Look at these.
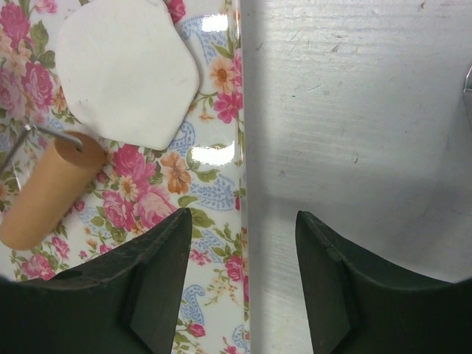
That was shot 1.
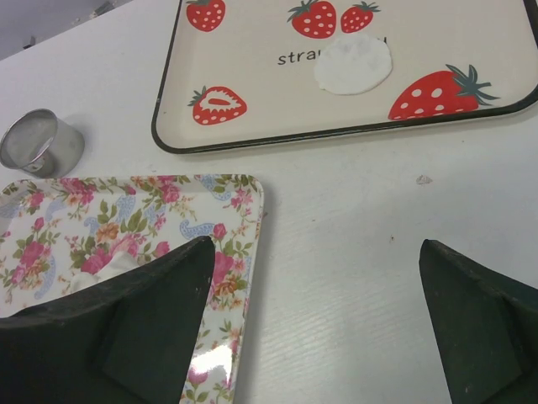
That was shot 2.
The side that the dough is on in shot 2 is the right.
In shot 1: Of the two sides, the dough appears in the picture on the left.
